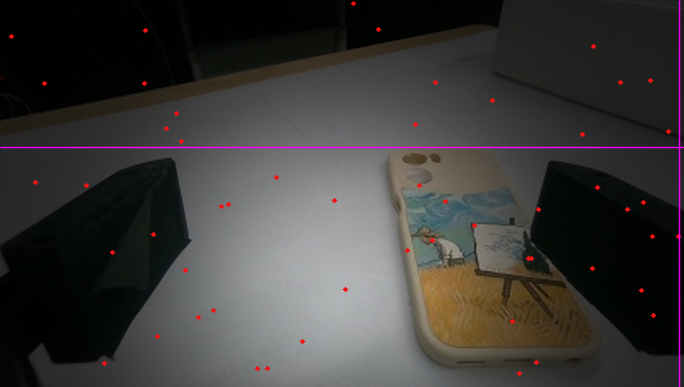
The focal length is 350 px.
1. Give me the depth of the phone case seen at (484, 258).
~18.7cm
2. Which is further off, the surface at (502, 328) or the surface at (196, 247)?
the surface at (196, 247)
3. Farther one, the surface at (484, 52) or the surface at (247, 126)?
the surface at (484, 52)
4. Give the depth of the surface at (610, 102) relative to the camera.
~33.4cm
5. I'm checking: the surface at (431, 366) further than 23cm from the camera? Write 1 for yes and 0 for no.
0
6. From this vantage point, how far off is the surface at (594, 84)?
~33.9cm
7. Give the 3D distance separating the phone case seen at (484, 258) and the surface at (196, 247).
~16.7cm
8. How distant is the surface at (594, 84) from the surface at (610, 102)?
~2.3cm
